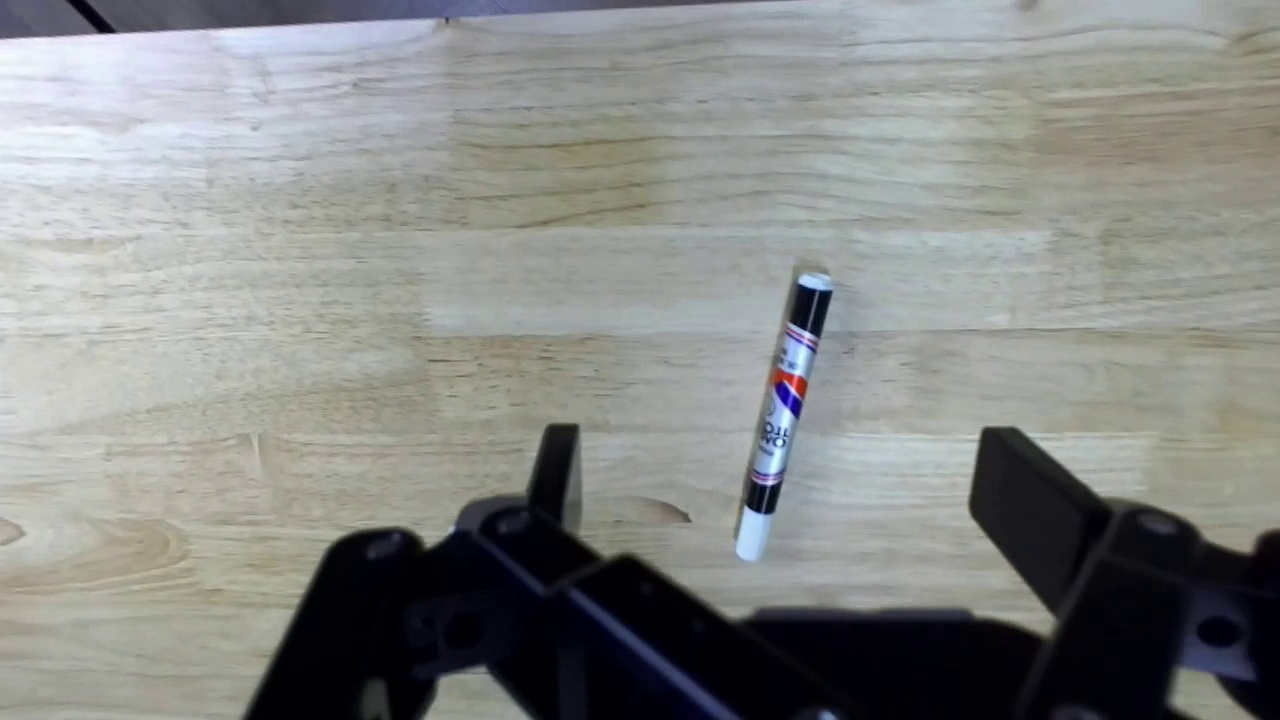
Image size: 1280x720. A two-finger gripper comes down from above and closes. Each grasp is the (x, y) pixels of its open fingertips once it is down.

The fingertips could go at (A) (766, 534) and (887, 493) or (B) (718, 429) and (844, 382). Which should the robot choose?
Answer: B

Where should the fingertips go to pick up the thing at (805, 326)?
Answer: [[738, 414], [816, 428]]

